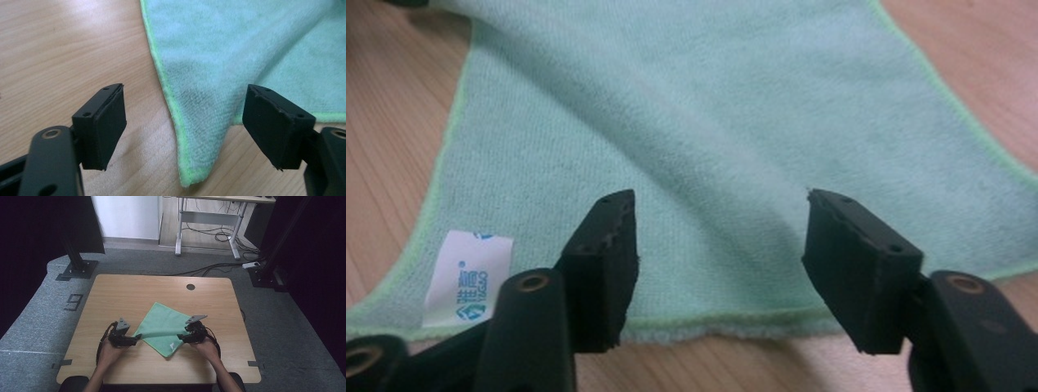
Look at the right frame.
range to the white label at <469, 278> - 5.5 inches
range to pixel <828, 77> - 6.6 inches
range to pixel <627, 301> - 3.4 inches
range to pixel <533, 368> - 1.9 inches
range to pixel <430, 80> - 7.3 inches
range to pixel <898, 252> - 2.8 inches
